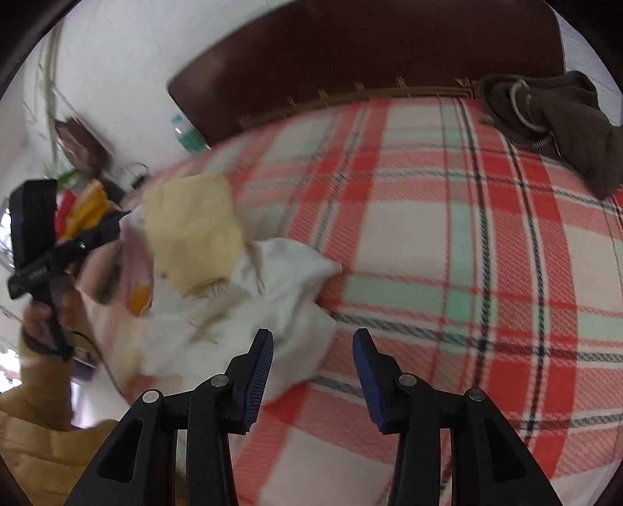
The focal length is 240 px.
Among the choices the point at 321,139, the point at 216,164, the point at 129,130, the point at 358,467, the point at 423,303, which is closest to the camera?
the point at 358,467

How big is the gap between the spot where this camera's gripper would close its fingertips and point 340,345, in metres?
0.050

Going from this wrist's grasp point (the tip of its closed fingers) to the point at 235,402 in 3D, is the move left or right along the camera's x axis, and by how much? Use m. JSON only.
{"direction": "left", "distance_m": 0.027}

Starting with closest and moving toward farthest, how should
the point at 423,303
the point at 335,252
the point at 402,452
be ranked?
the point at 402,452 → the point at 423,303 → the point at 335,252

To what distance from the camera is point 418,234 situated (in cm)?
18.7

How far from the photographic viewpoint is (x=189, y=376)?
202mm

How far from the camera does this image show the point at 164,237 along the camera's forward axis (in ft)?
0.671

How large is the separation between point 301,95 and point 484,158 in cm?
36.6

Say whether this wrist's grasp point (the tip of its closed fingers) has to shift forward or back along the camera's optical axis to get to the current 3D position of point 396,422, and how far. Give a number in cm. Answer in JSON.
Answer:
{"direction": "back", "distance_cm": 6.7}

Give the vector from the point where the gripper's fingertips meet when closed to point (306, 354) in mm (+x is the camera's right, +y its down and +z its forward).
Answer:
(-5, 22, 37)

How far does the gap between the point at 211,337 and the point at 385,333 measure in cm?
15.6

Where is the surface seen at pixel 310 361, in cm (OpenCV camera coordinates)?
(-0.1, 6.4, 16.6)

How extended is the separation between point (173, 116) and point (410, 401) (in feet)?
2.669

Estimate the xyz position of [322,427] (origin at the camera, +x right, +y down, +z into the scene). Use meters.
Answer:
(0.007, 0.111, 0.145)

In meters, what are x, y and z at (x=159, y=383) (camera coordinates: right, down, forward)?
(-0.184, 0.134, 0.223)

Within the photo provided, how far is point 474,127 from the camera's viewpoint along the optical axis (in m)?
0.206

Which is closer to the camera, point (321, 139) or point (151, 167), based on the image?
point (321, 139)

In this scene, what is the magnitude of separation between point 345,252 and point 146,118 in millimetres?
830

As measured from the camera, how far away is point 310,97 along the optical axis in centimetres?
38.3

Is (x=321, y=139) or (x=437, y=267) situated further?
(x=321, y=139)

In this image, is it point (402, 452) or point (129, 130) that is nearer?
point (402, 452)

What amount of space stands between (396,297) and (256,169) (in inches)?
11.90

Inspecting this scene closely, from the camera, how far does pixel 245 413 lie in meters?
0.065

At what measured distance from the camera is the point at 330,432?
5.56 inches

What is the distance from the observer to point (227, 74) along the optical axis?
36.1cm

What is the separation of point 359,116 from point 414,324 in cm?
31.8

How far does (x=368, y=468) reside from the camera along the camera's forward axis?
0.117 metres
